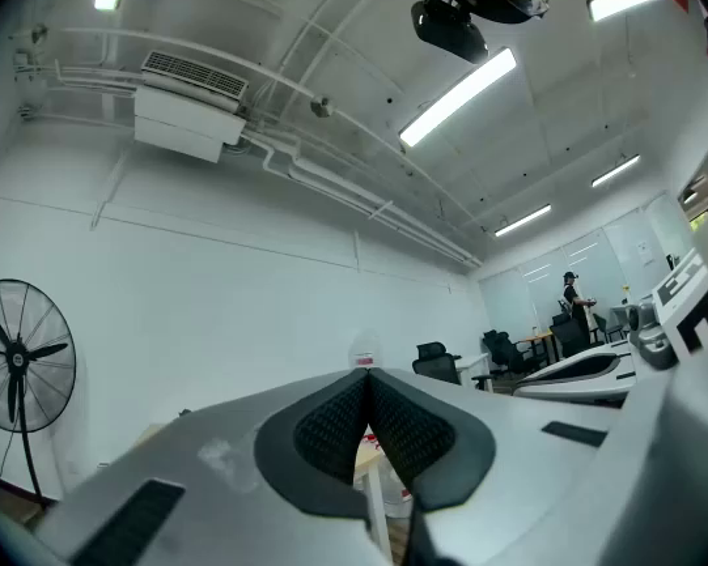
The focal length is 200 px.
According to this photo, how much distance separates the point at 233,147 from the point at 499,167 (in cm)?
402.9

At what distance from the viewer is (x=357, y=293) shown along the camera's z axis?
7.280 ft

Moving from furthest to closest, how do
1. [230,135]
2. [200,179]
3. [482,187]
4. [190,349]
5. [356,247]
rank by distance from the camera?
[482,187] > [356,247] > [200,179] > [230,135] > [190,349]

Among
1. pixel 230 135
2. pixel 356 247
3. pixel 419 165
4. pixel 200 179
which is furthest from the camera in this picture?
pixel 419 165

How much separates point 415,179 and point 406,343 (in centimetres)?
266.1

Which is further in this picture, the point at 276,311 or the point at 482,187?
the point at 482,187

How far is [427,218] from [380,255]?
1.669 metres

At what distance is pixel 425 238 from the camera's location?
293.6 centimetres

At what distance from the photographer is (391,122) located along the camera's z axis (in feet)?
6.257

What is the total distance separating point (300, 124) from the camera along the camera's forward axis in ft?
6.086

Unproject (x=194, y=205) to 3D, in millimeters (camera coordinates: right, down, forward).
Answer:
(-1362, -636, 1354)

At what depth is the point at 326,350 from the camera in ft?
5.665

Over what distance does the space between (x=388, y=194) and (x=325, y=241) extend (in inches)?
61.02

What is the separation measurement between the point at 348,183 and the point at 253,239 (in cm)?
105.0

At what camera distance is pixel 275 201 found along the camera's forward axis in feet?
6.278

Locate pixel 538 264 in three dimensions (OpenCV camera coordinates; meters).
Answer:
(4.186, -0.367, 3.464)

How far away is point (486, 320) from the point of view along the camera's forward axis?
4305 mm

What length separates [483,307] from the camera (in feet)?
14.433

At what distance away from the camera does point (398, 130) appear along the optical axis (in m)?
1.998

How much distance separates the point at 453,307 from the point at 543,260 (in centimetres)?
250.6

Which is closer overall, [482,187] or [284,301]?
[284,301]

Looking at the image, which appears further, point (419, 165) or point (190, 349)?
point (419, 165)

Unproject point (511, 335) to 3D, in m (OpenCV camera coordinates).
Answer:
(3.627, 1.267, 3.792)
